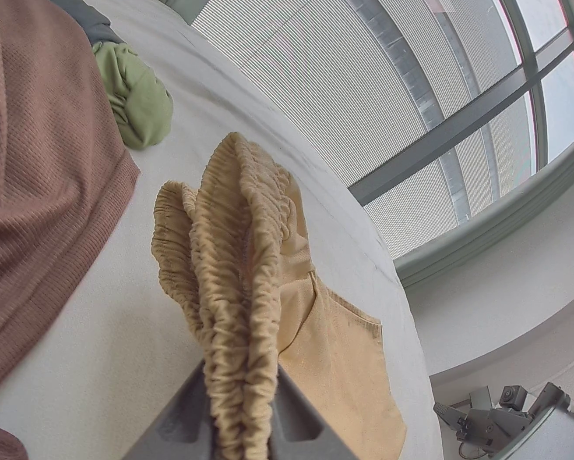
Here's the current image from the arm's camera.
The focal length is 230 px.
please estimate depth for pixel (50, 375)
~0.057 m
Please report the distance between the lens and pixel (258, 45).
~0.896 m
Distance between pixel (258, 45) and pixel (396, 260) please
~1.744 m
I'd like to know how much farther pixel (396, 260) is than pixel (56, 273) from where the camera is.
~1.732 m
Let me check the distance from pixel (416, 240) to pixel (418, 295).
~0.517 m
